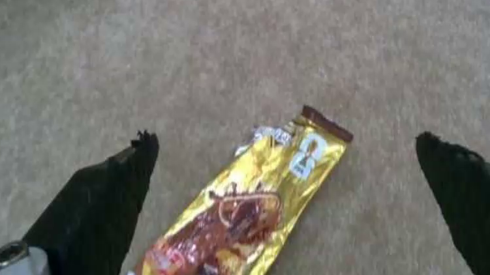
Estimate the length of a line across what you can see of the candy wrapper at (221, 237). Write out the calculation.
True size ≈ 7.2 cm
Edge pixels: (182, 213), (269, 268)
Size in pixels = √((269 - 182)² + (268 - 213)²) = 103 px
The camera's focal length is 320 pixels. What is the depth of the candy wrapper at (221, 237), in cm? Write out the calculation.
Distance = focal length × true size / size in pixels = 320 × 7.2 / 103 = 22.4 cm
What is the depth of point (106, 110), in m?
0.27
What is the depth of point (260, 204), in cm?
24.0
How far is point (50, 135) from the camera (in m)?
0.26
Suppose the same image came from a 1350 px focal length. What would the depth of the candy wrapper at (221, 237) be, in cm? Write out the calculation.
Distance = focal length × true size / size in pixels = 1350 × 7.2 / 103 = 94.4 cm
